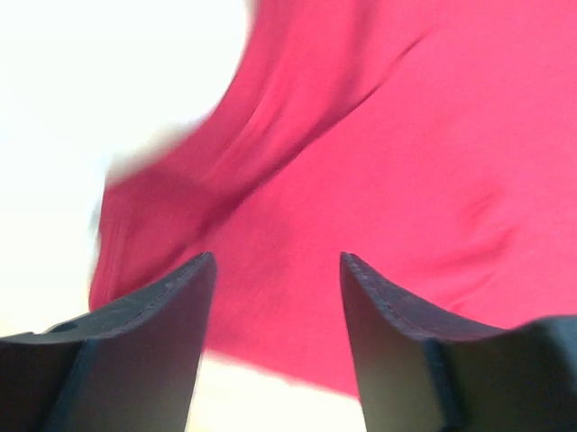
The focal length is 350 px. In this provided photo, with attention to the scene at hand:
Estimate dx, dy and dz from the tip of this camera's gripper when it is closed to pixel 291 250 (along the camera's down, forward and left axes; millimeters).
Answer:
(3, 85, -6)

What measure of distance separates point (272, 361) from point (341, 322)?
58 mm

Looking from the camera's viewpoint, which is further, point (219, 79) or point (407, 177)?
point (407, 177)

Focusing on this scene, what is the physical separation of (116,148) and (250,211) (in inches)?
3.20

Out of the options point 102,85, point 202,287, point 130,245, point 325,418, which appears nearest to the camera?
point 202,287

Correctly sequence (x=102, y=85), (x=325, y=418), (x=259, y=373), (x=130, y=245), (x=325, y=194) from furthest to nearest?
(x=325, y=418) > (x=259, y=373) > (x=325, y=194) > (x=130, y=245) > (x=102, y=85)

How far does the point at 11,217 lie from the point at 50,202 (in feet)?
0.062

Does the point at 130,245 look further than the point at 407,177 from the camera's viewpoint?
No

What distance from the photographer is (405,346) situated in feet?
0.199

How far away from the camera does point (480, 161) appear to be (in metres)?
0.272

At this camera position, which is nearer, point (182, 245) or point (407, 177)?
point (182, 245)

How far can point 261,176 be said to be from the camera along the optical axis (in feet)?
0.702

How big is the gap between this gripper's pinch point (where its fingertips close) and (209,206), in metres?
0.076

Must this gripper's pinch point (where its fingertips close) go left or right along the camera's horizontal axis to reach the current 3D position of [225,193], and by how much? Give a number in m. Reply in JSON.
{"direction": "left", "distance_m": 0.033}

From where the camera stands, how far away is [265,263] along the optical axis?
230mm

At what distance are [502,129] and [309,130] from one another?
6.46 inches

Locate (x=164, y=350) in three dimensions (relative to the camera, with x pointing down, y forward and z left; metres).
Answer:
(0.031, 0.084, 0.030)

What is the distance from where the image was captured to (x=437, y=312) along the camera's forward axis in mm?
85

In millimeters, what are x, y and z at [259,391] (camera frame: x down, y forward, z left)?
(125, 256, 23)

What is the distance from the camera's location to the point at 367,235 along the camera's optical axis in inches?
9.89

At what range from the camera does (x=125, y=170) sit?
189 mm

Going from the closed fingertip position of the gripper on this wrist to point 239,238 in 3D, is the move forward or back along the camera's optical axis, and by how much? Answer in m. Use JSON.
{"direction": "forward", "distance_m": 0.070}

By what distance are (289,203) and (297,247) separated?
0.031 meters

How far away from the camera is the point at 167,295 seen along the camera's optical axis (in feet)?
0.314

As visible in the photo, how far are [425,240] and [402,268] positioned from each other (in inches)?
1.12

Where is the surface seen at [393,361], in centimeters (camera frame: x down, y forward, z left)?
(2.7, 6.7, -2.0)

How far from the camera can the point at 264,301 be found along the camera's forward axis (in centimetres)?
23.8
